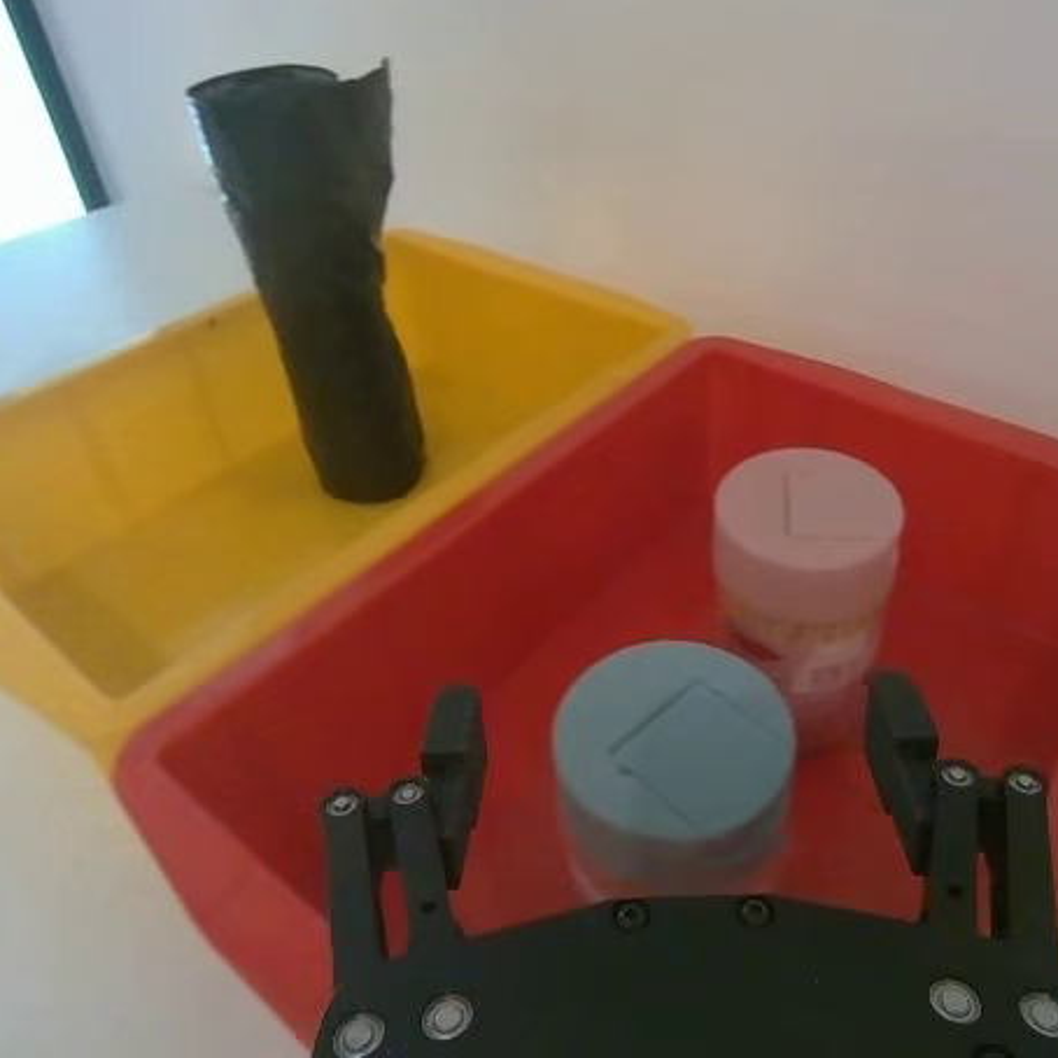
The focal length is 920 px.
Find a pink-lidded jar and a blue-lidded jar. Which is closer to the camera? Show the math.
Pink-lidded jar: pixel (809, 555), depth ≈ 21.3 cm
Blue-lidded jar: pixel (672, 760), depth ≈ 16.9 cm
Compare the depths: 16.9 < 21.3
Answer: blue-lidded jar
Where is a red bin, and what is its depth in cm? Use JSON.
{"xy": [1005, 499], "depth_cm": 27.0}
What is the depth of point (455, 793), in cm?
14.9
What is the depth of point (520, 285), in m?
0.371
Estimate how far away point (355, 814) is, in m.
0.142
